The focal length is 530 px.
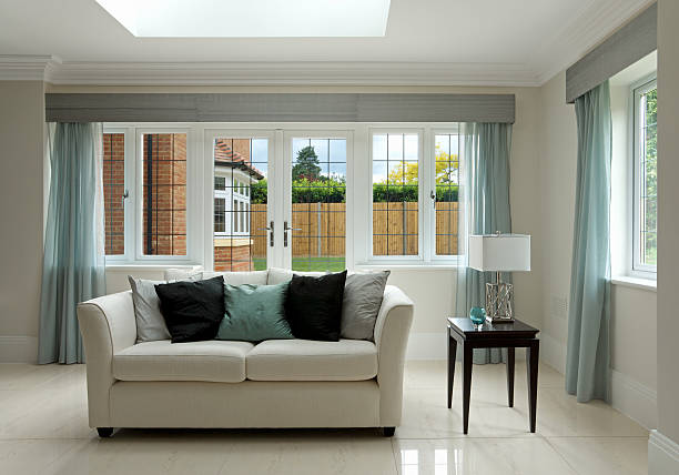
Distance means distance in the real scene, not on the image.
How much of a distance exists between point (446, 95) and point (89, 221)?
10.8ft

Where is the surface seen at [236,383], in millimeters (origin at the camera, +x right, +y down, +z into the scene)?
(-559, 795, 2893)

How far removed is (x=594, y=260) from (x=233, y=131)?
3.17m

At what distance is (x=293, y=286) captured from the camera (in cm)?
346

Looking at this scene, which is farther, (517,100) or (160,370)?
(517,100)

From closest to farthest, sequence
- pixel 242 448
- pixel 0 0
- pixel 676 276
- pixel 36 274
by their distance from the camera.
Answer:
pixel 676 276
pixel 242 448
pixel 0 0
pixel 36 274

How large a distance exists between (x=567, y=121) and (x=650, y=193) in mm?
975

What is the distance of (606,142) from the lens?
3477 mm

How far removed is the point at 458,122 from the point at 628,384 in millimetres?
2476

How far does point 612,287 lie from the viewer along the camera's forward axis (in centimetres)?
350

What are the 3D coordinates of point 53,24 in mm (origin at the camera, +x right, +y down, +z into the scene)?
(-2033, -1512, 3777)

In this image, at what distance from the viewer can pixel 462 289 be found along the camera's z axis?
4625 millimetres

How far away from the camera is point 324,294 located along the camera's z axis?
3.38 meters

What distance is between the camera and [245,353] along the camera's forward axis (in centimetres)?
297

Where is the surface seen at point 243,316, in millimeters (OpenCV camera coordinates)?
(-603, 498, 3334)

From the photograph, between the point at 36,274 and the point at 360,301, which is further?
the point at 36,274

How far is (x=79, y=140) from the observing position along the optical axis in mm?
4641

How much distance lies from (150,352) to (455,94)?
3249 mm

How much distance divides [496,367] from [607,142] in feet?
6.67

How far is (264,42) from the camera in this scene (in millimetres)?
4051

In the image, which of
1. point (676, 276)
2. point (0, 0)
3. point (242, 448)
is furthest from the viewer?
point (0, 0)

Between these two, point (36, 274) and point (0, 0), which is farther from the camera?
point (36, 274)

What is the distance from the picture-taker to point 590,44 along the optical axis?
367cm
